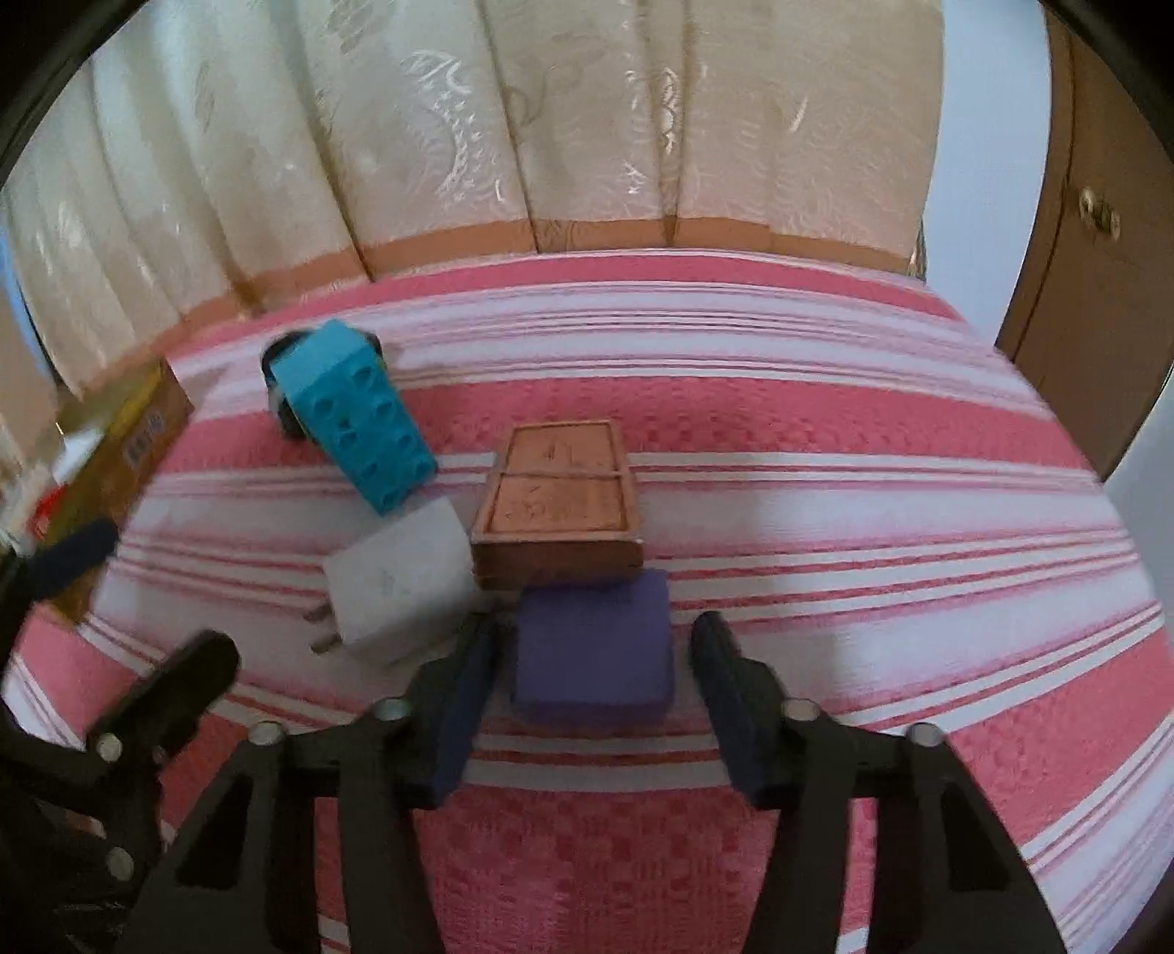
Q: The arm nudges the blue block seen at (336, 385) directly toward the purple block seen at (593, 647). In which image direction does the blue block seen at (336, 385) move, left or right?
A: Right.
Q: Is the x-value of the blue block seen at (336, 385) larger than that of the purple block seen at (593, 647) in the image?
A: No.
